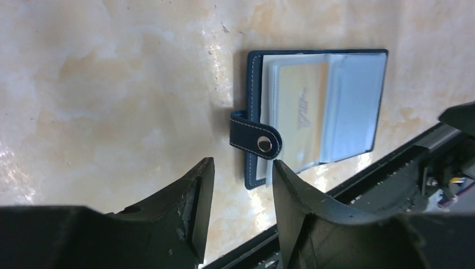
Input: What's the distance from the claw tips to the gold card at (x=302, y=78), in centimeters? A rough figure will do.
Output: 8 centimeters
